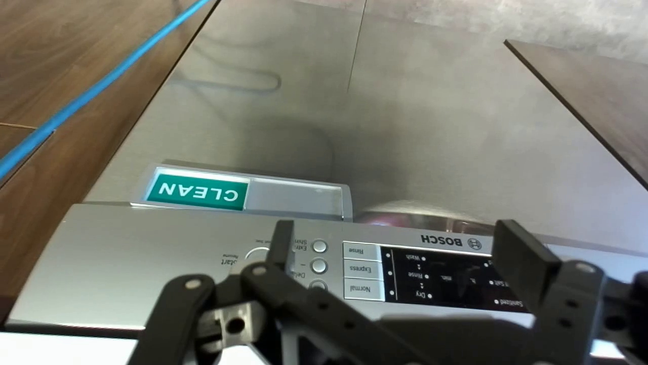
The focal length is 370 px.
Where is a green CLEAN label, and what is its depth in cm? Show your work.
Pixel: (185, 190)
Endpoints: (152, 187), (245, 197)
Size in pixels = √((245 − 152)² + (197 − 187)²) = 94 px
Actual size ≈ 7.5 cm
Depth = focal length × actual size ÷ size in pixels = 370 × 7.5 ÷ 94 = 29.5 cm
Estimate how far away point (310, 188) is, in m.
0.333
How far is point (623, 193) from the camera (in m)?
0.427
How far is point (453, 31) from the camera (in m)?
0.798
